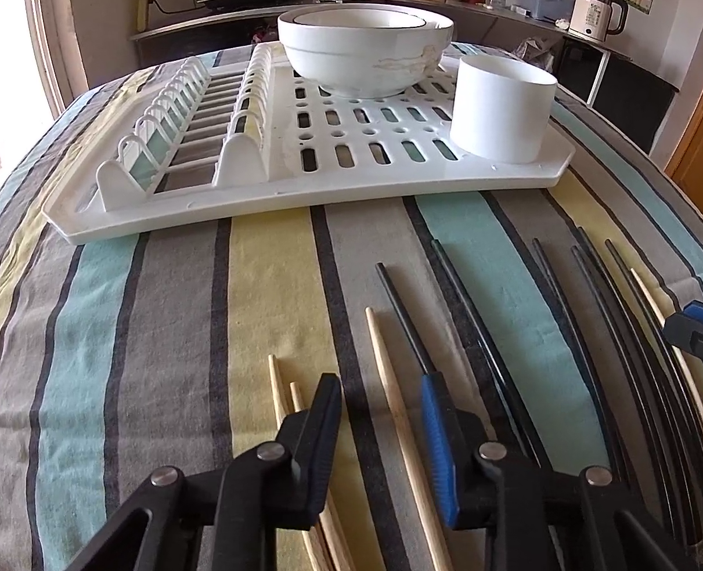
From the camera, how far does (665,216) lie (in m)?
0.212

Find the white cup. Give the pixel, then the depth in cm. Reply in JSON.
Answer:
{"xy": [500, 110], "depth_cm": 18.4}

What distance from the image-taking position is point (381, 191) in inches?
7.17

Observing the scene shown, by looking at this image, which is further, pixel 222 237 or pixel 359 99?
pixel 359 99

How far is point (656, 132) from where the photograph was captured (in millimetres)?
1246

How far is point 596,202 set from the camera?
0.211m

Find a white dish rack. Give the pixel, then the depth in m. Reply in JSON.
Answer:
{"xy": [384, 164], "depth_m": 0.211}

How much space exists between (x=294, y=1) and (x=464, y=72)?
1.062 metres

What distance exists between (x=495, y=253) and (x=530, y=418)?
0.285 ft

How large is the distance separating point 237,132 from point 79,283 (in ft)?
0.406

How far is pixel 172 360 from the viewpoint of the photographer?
0.133m

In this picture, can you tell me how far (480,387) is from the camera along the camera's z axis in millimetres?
127

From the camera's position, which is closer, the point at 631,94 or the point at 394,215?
the point at 394,215

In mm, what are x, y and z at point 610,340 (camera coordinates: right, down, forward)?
(126, 27, 139)

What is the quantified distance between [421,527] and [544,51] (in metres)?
1.626

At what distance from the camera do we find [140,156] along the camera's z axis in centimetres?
21.9

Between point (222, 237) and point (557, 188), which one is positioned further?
point (557, 188)

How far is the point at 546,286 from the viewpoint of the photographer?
0.521 ft

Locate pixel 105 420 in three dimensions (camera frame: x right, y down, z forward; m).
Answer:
(-0.102, 0.054, 0.114)
